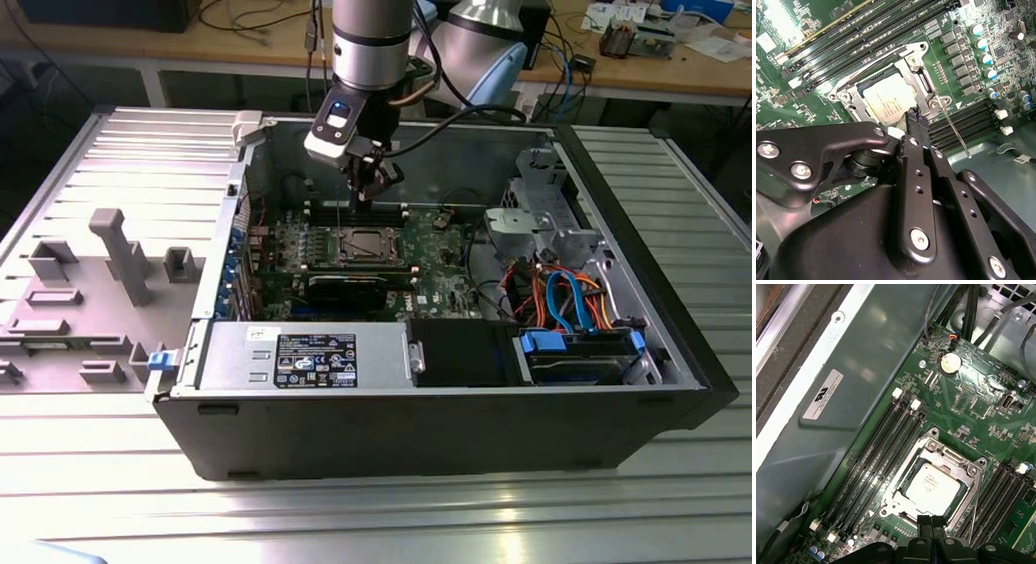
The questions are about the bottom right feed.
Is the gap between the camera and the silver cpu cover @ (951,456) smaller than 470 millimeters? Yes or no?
yes

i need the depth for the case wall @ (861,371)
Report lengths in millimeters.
156 millimeters

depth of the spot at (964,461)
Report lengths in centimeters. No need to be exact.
22 centimeters

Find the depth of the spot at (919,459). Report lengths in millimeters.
226 millimeters

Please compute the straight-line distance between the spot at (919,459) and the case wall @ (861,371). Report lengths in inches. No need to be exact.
4 inches

